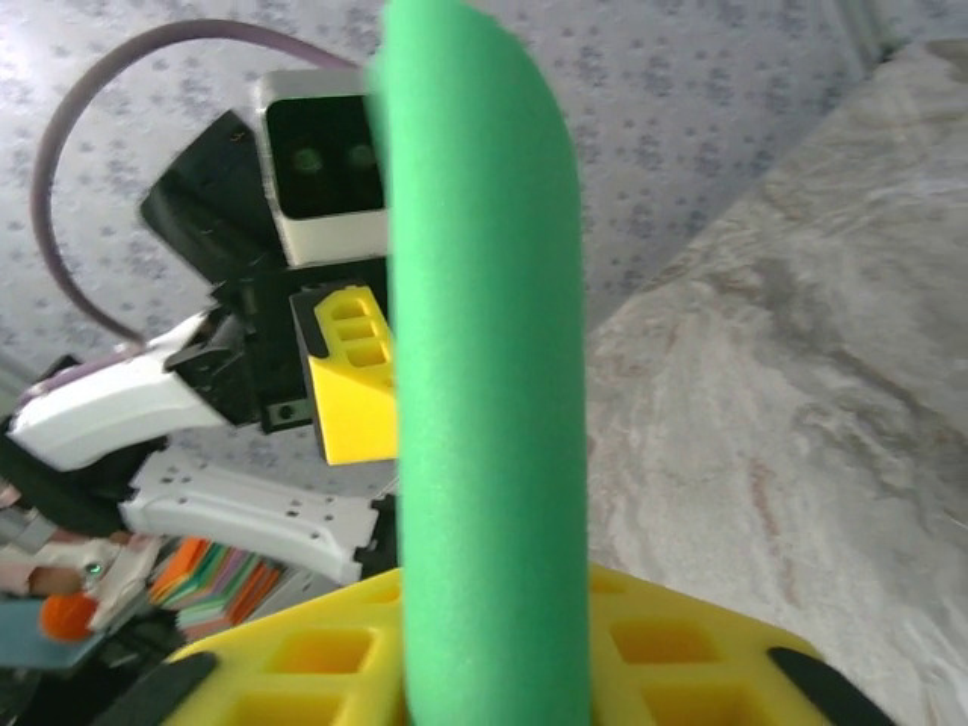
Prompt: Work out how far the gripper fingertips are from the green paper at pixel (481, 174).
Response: 0.066 meters

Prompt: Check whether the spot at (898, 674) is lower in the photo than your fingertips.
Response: yes

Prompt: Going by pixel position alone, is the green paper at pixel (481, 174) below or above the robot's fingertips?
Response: above

